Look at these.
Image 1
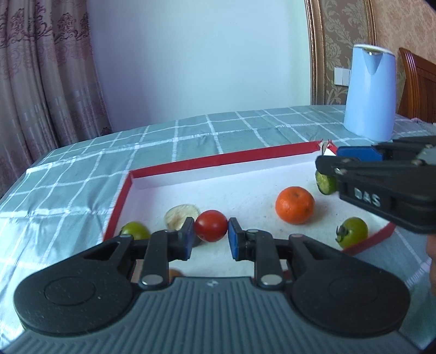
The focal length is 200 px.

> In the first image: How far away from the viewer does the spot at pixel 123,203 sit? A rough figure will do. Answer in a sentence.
The estimated depth of the spot at pixel 123,203 from the camera is 246 mm.
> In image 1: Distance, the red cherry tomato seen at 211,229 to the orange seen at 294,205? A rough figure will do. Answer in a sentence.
Measured in 3D, the distance from the red cherry tomato seen at 211,229 to the orange seen at 294,205 is 106 mm.
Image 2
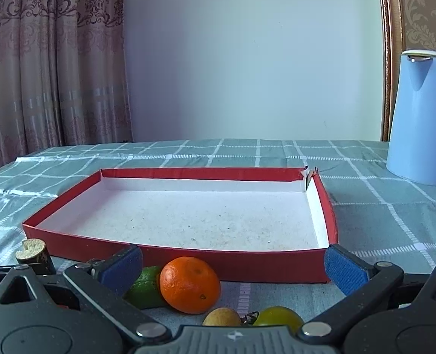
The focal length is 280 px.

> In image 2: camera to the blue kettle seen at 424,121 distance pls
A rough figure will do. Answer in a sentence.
Looking through the camera, the blue kettle seen at 424,121 is about 375 mm away.
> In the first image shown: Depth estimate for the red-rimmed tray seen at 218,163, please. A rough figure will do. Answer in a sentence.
The range from the camera to the red-rimmed tray seen at 218,163 is 302 mm.
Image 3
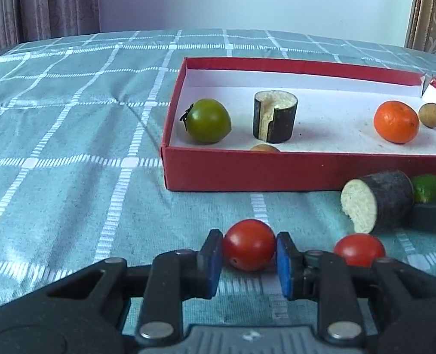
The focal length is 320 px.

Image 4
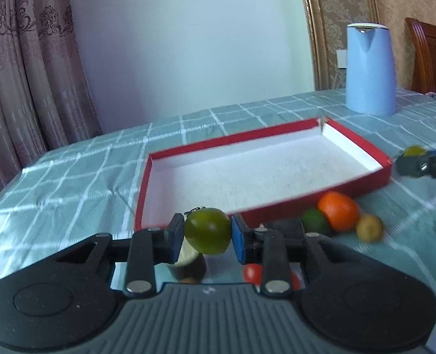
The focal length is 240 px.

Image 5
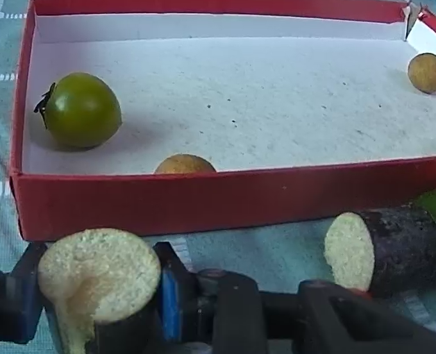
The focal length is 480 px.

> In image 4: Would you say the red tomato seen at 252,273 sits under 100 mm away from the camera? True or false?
false
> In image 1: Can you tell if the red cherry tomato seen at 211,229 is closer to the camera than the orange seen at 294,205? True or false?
true
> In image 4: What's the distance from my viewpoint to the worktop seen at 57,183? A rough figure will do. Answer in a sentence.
In camera coordinates, the worktop seen at 57,183 has a depth of 413 mm.
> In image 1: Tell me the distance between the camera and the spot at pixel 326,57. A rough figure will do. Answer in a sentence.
The range from the camera to the spot at pixel 326,57 is 765 mm.
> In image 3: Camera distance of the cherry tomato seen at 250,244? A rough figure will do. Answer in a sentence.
The estimated depth of the cherry tomato seen at 250,244 from the camera is 144 mm.
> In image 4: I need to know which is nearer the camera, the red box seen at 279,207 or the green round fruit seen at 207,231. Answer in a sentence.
Out of the red box seen at 279,207 and the green round fruit seen at 207,231, closest to the camera is the green round fruit.
